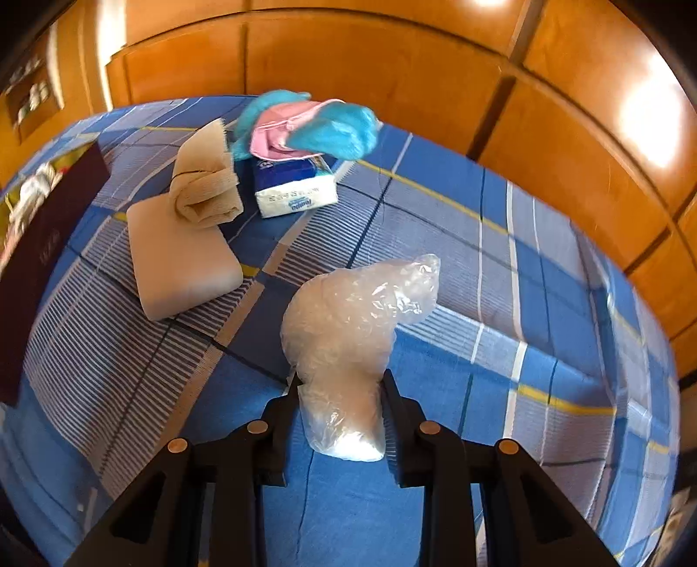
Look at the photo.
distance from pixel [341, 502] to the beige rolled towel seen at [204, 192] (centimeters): 16.7
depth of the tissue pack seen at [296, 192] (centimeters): 15.8
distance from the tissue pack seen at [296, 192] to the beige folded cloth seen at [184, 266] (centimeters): 8.3
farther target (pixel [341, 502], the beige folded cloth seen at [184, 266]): beige folded cloth seen at [184, 266]
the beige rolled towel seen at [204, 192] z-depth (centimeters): 12.0
